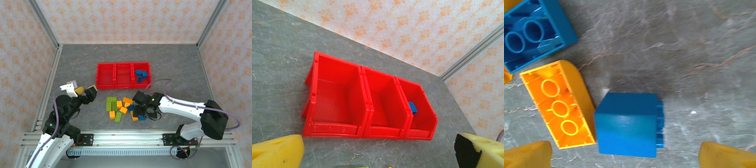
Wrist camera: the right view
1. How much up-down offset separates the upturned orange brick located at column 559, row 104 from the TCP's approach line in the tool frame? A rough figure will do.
Moving 6 mm up aligns it.
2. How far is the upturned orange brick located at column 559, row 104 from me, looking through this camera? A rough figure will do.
Looks like 123 mm.
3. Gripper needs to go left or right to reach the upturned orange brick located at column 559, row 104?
The upturned orange brick located at column 559, row 104? left.
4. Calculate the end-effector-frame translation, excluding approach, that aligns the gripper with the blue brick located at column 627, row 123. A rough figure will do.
Correction is 1 mm right and 6 mm up.
